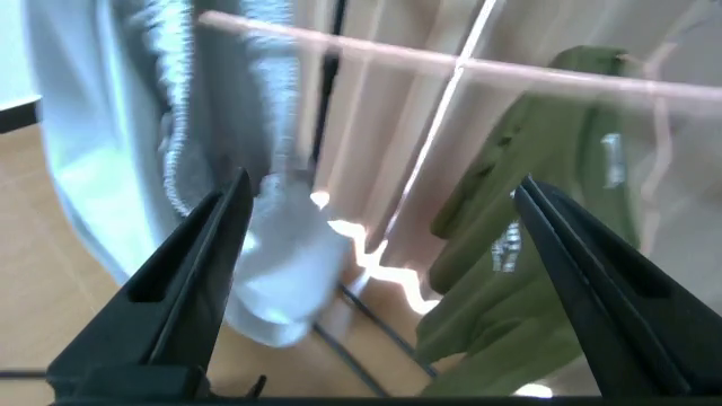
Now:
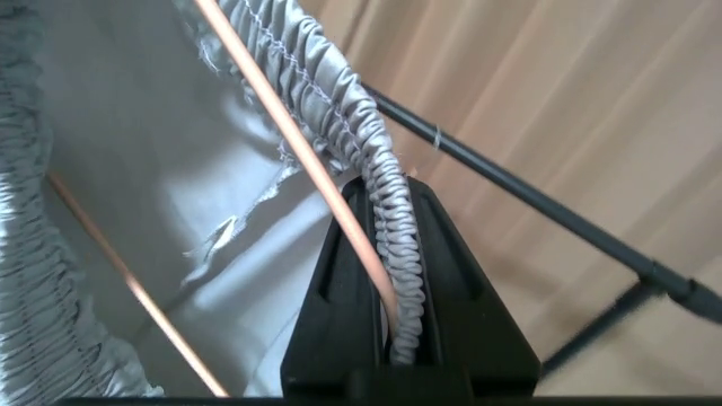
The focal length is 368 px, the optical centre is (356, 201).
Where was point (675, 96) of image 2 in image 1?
out of view
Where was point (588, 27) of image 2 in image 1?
out of view
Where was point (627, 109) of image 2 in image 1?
out of view
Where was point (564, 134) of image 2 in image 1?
out of view
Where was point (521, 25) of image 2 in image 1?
out of view
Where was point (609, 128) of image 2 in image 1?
out of view
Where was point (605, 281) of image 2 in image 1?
out of view
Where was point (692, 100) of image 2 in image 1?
out of view
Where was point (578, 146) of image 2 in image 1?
out of view
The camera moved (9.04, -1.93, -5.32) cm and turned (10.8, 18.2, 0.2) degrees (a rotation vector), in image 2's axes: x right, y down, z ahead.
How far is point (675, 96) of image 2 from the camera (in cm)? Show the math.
Same point in image 1: out of view, so can't triangulate
Depth by eye ~ 57.0 cm
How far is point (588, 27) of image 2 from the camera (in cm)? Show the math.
Same point in image 1: out of view, so can't triangulate
Depth by eye ~ 57.3 cm
